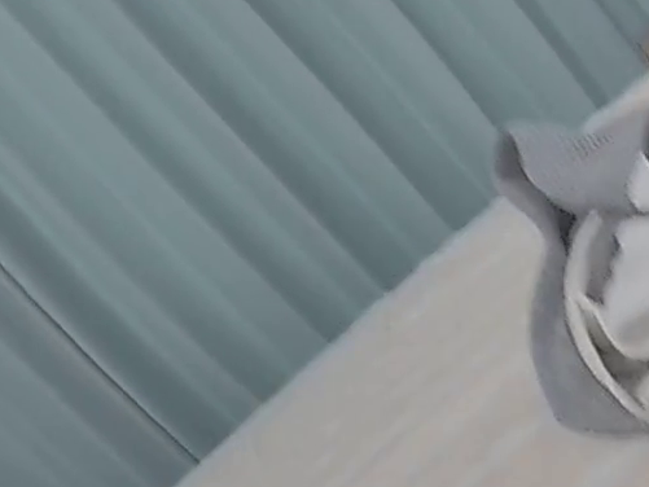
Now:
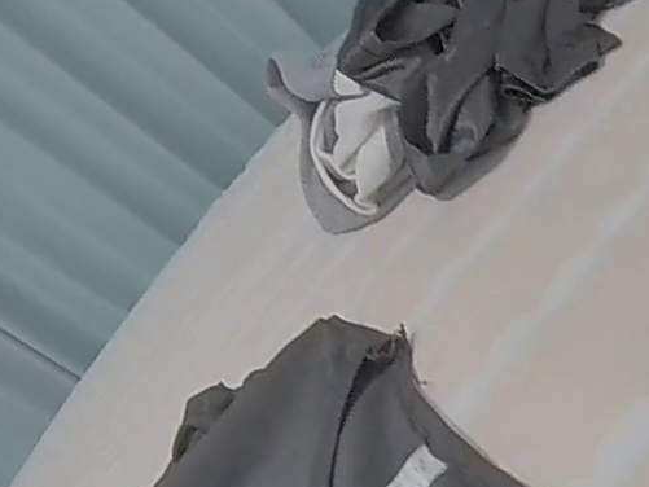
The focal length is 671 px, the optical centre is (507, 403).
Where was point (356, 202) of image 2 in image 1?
[634, 395]
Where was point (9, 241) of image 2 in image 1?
[148, 301]
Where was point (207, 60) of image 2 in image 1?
[387, 146]
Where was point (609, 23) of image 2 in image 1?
out of view
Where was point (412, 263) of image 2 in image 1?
out of view
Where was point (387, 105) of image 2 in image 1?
out of view
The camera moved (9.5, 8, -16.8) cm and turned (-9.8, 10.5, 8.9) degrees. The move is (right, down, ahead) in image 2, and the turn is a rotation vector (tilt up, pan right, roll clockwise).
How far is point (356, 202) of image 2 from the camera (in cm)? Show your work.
In image 1: (634, 395)
Lens distortion: too large to triangulate
Estimated depth ≈ 41.6 cm
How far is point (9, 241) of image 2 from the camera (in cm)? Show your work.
In image 1: (148, 301)
Lens distortion: too large to triangulate
Estimated depth ≈ 130.4 cm
